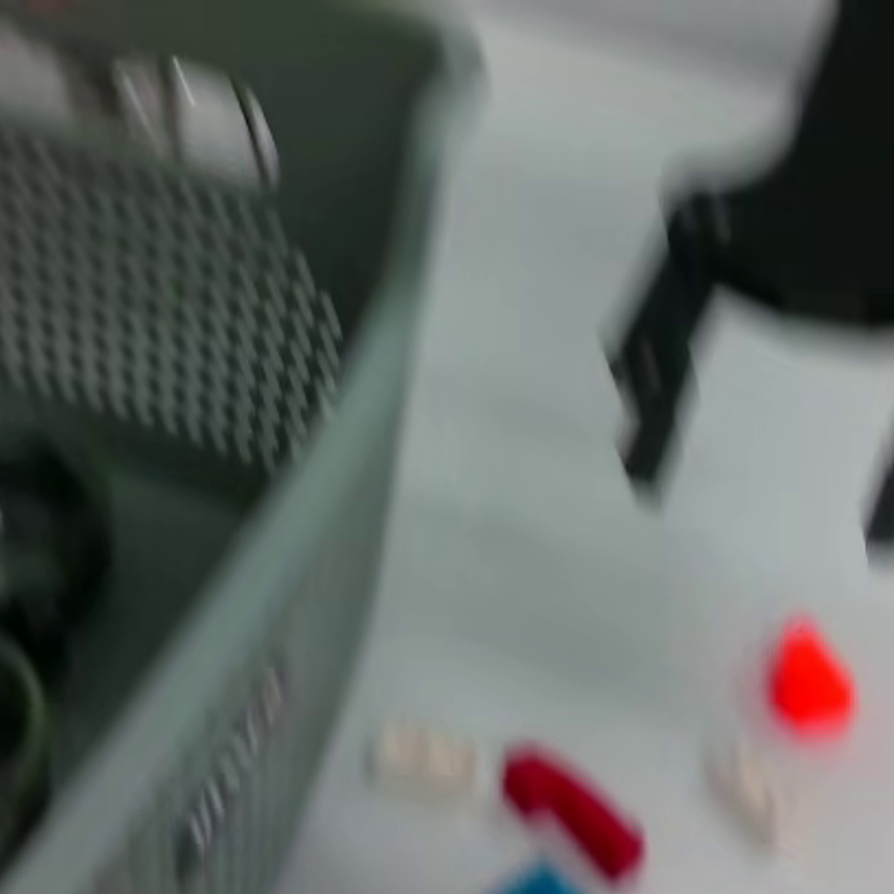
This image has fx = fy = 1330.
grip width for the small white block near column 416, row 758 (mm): 21
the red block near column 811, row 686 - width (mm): 26
